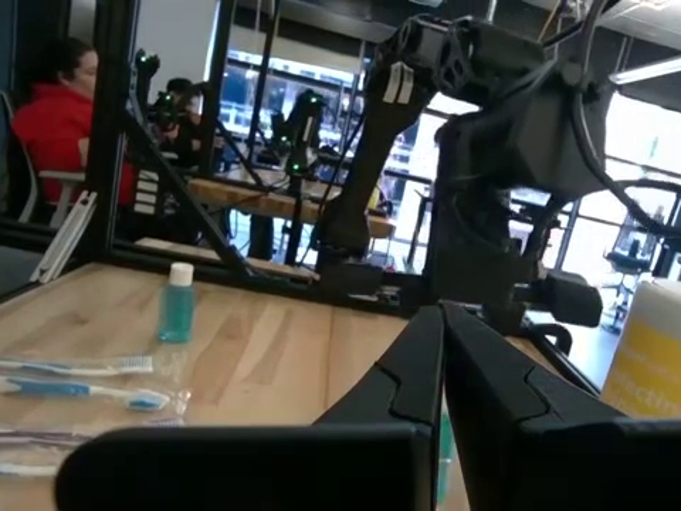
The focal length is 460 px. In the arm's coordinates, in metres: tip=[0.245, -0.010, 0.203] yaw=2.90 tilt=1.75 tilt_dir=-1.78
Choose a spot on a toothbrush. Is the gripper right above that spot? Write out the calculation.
Toothbrush: pixel (142, 399)
Spot straight below the gripper: below the image
Gap right in the image ≈ -0.201 m
Gap up in the image ≈ 0.265 m
Image right, in the arm's axes = (cos(yaw), sin(yaw)) = (cos(2.90), sin(2.90)) = (-0.971, 0.239)
Image up, in the arm's axes = (-sin(yaw), cos(yaw)) = (-0.239, -0.971)
Move = gap right · image right + gap up · image up = -0.201 · (-0.971, 0.239) + 0.265 · (-0.239, -0.971) = (0.132, -0.305) m
New position = tip + move = (0.245, -0.010) + (0.132, -0.305) = (0.377, -0.315) m
Distance to move = √(0.132² + (-0.305)²) = 0.332 m
Lined up (within 0.02 m)? 0.332 ≥ 0.02, so no
